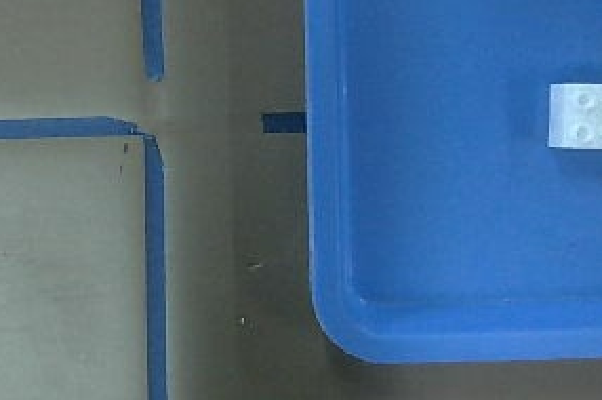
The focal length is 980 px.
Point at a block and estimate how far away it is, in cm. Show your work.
Location: (590, 114)
Endpoints: (589, 85), (589, 148)
Span in the image = 148 - 85 = 63 px
Real span ≈ 3.1 cm
Distance from the camera = focal length · real span / span in the image = 980 · 3.1 / 63 = 48.2 cm
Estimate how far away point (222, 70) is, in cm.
50.2
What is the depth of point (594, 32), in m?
0.499
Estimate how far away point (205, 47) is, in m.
0.502
